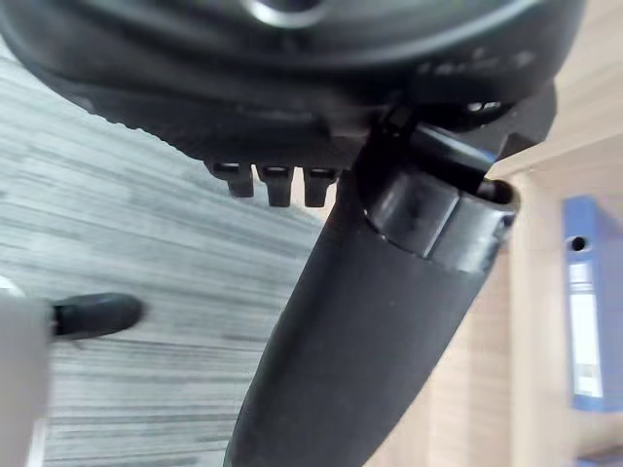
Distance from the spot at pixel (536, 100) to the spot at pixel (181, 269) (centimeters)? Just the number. 60.7
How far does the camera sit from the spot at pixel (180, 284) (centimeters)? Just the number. 56.4
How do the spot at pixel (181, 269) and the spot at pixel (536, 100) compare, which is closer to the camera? spot at pixel (536, 100)
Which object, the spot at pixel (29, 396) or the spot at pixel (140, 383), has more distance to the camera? spot at pixel (140, 383)
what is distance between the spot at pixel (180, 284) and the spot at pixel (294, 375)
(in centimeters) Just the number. 57.1
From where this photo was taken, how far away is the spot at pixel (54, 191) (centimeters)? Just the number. 48.3
